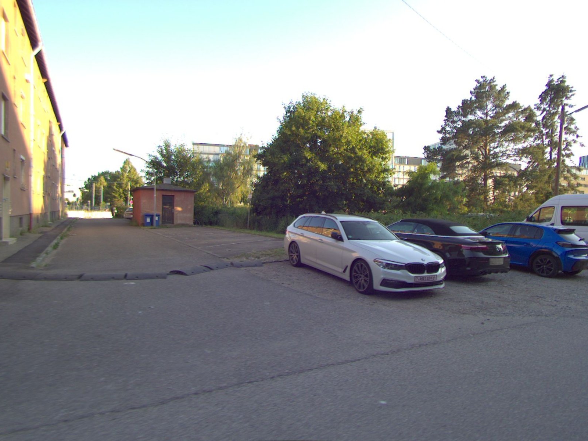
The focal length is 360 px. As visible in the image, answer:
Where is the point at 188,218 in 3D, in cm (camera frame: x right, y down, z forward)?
(-888, -16, 3042)

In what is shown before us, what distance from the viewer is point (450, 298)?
699 cm

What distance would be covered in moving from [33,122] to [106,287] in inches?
760

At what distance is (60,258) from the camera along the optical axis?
10192 millimetres

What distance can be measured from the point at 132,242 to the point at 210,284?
8.70 meters

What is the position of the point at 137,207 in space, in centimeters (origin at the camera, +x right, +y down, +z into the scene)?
(-1242, -96, 2878)

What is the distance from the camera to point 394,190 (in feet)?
88.2

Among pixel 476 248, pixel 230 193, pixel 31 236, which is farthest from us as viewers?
pixel 230 193

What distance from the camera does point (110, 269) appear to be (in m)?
8.30

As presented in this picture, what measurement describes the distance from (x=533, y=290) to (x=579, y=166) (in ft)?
157

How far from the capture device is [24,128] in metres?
17.7

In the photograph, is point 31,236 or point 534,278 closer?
point 534,278

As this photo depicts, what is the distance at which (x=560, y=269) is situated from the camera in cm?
1107

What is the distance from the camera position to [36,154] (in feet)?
71.8

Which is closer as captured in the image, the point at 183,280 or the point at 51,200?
the point at 183,280

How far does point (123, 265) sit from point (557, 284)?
10.7 meters

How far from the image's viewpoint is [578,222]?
14317 mm

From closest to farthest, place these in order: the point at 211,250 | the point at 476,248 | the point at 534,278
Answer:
the point at 476,248, the point at 534,278, the point at 211,250

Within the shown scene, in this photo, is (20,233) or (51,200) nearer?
(20,233)

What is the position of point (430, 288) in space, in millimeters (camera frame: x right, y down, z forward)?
(2911, 1386, 7690)

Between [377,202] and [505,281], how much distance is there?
61.4ft

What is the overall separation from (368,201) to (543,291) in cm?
2078

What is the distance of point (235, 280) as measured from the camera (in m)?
7.62
